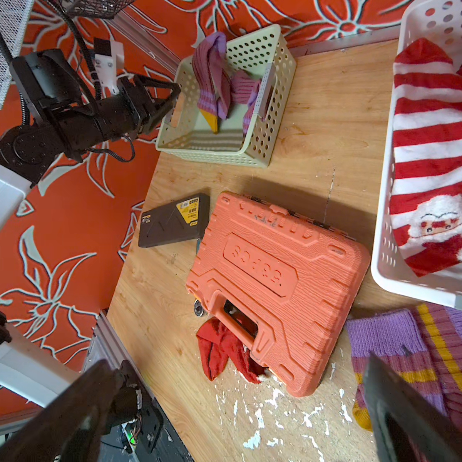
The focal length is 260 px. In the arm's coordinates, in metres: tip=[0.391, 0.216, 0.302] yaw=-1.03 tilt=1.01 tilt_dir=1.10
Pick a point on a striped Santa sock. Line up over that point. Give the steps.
Striped Santa sock: pixel (437, 140)
Where the gripper would land: (394, 340)
Error right in the image ~ 0.077 m
Error up in the image ~ 0.172 m
Image right, in the arm's axes = (cos(yaw), sin(yaw)) = (cos(-1.03), sin(-1.03)) = (0.515, -0.857)
Image up, in the arm's axes = (-sin(yaw), cos(yaw)) = (0.857, 0.515)
Move = error right * image right + error up * image up = 0.077 * (0.515, -0.857) + 0.172 * (0.857, 0.515) = (0.187, 0.023) m
New position = tip + move = (0.391, 0.216) + (0.187, 0.023) = (0.578, 0.239) m
Length of the move = sqrt(0.187**2 + 0.023**2) = 0.188 m
Lined up before the move (within 0.02 m)? 0.188 >= 0.02, so no
